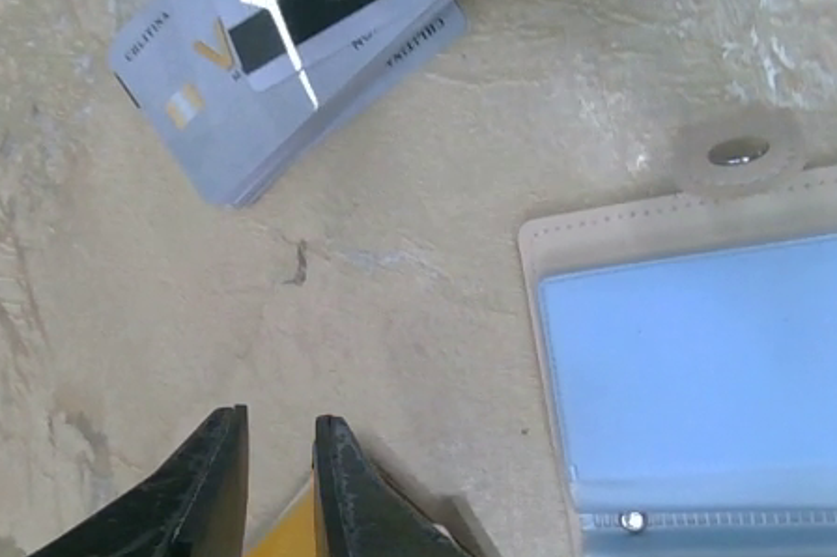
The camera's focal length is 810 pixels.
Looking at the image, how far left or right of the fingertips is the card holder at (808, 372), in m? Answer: right: 0.116m
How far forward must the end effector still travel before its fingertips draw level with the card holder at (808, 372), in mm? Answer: 25mm
